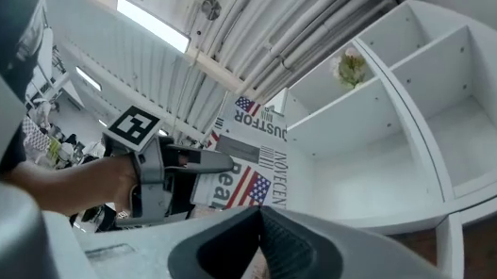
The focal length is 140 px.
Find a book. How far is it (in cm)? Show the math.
Location: (247, 153)
Edge pixels: (205, 147), (288, 167)
Size in pixels = √((288 - 205)² + (167 - 147)²) = 85 px
Physical size ≈ 15.8 cm
Distance from the camera = focal length × physical size / size in pixels = 140 × 15.8 / 85 = 26.0 cm
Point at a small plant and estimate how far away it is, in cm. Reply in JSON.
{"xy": [352, 66], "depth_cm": 47.9}
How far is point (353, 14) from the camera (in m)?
0.797
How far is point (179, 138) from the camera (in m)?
3.946
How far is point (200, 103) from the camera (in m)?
2.622
